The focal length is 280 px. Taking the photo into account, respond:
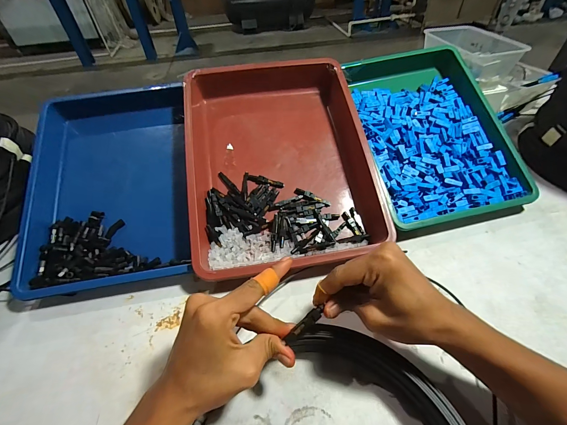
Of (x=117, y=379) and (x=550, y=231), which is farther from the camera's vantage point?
(x=550, y=231)

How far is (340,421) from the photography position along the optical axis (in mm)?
262

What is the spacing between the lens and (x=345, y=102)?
0.448 meters

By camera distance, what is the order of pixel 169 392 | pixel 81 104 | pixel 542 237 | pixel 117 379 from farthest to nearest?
pixel 81 104 > pixel 542 237 > pixel 117 379 > pixel 169 392

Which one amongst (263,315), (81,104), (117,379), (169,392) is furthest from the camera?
(81,104)

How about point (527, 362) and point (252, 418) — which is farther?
point (252, 418)

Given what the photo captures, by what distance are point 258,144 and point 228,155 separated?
53 mm

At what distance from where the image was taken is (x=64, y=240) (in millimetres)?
391

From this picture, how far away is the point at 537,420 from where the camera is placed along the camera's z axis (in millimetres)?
208

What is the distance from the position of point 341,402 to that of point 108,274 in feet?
1.061

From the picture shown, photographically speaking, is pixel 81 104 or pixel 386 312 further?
pixel 81 104

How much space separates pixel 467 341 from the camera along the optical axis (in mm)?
215

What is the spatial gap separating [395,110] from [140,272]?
47.8cm

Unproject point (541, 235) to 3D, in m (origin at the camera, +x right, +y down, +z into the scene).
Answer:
(0.375, 0.034, 0.400)

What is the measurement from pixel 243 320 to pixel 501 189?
1.430 feet

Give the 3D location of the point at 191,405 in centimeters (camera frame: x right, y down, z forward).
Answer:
(-7.0, 14.7, 20.9)

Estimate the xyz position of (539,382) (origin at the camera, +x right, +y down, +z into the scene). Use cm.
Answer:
(18.8, 12.5, 20.2)

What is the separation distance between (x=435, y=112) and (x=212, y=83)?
52.5cm

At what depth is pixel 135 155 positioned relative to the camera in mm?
450

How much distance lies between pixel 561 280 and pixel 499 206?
0.117 m

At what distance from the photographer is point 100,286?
0.360 m

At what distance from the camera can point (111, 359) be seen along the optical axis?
30.8 cm

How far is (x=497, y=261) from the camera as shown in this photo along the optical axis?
379mm
